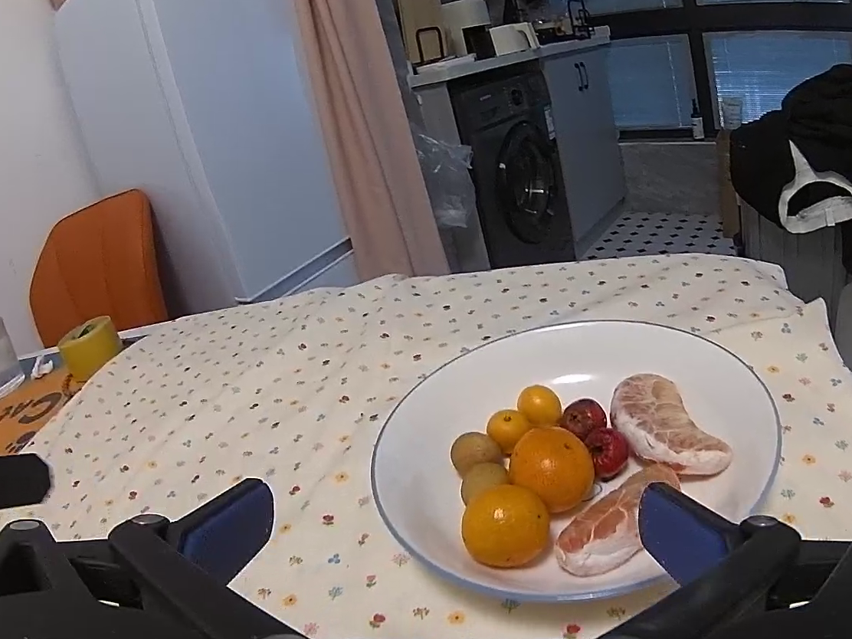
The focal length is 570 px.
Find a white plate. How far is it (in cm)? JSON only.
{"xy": [579, 358], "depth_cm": 34.9}
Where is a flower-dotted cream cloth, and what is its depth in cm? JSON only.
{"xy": [281, 393], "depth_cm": 44.8}
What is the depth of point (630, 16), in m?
2.302
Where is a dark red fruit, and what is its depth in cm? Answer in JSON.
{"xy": [609, 449], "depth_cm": 27.4}
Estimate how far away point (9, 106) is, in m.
1.009
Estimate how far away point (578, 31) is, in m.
2.326
